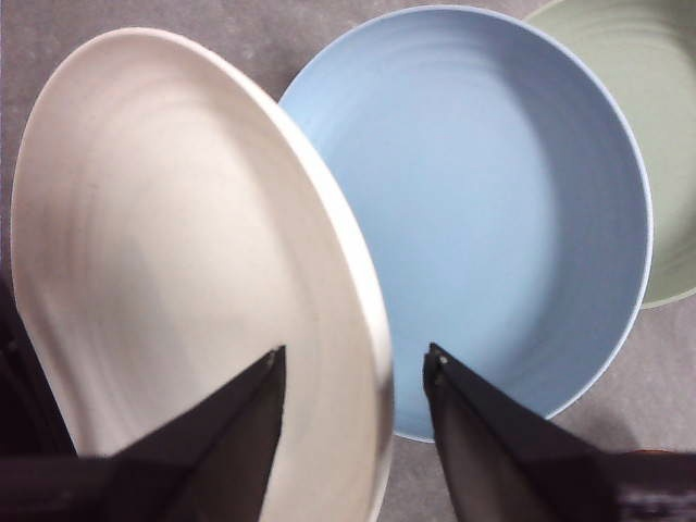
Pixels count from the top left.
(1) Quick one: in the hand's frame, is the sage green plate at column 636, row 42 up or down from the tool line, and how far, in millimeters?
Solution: up: 91 millimeters
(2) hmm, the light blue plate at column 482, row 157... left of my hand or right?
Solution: right
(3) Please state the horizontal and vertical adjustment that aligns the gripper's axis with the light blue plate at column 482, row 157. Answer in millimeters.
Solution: right: 61 millimeters / up: 36 millimeters
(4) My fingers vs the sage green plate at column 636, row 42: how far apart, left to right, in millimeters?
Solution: right: 173 millimeters
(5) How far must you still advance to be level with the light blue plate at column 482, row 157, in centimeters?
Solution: around 12.5 centimeters
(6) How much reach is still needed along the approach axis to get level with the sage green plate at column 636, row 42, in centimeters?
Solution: around 21.9 centimeters
